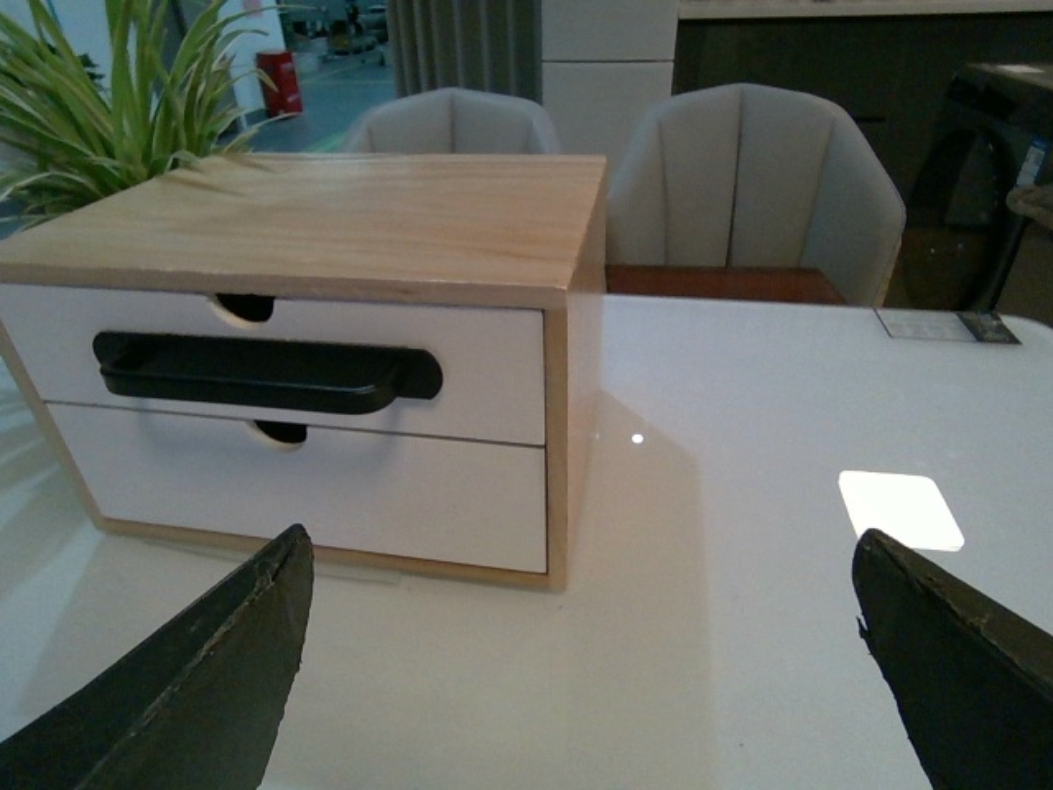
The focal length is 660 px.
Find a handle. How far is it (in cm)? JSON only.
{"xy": [280, 374], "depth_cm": 33.5}
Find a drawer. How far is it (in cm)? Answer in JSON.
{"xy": [448, 501], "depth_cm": 39.1}
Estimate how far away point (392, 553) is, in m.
0.428
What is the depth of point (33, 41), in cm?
58.3
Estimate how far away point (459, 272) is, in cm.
32.2
